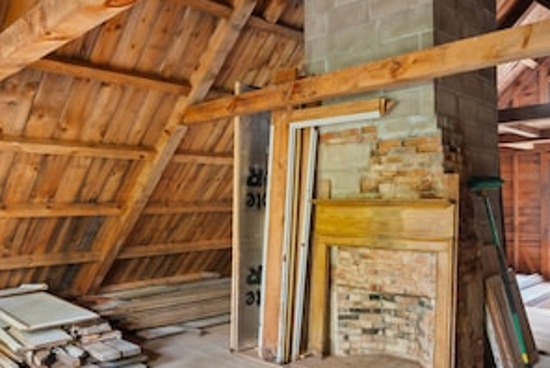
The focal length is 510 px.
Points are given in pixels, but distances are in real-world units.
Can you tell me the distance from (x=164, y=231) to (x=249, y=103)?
93.1 inches

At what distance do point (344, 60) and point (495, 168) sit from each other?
5.69ft

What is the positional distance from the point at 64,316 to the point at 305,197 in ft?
7.82

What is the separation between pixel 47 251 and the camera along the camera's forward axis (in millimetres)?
5193

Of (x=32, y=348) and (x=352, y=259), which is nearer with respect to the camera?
(x=32, y=348)

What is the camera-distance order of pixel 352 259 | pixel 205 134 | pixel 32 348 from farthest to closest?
1. pixel 205 134
2. pixel 352 259
3. pixel 32 348

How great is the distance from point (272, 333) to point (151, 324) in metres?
1.58

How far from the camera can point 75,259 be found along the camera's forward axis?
542 centimetres

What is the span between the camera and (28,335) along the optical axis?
383 centimetres

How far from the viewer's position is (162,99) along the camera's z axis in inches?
188

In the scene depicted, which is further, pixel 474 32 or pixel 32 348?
pixel 474 32

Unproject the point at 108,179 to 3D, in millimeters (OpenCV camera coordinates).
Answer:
(-1733, -44, 5046)

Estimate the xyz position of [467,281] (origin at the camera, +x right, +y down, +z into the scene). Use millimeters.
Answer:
(1422, 753, 4041)

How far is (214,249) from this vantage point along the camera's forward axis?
708 cm

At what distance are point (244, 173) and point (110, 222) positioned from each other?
5.65ft

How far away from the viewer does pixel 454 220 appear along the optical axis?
389cm

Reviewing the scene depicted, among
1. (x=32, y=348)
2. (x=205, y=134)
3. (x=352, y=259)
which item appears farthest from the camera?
(x=205, y=134)

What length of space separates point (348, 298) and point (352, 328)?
260 mm

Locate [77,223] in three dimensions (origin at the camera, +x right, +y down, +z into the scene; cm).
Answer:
(-215, 43, 522)

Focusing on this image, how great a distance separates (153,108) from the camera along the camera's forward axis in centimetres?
477

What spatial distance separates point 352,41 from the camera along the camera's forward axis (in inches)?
179

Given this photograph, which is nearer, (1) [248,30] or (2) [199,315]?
(1) [248,30]

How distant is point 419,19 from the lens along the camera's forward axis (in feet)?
13.8
